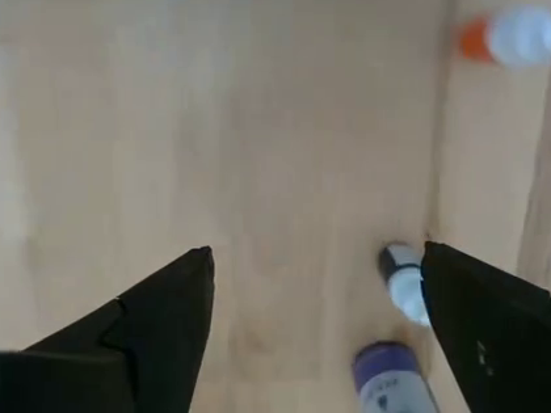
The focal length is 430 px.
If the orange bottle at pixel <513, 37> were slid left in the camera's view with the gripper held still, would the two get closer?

Yes

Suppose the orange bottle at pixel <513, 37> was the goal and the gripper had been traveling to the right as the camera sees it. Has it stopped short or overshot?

Stopped short

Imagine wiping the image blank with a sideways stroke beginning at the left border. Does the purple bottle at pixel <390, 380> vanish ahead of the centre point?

No

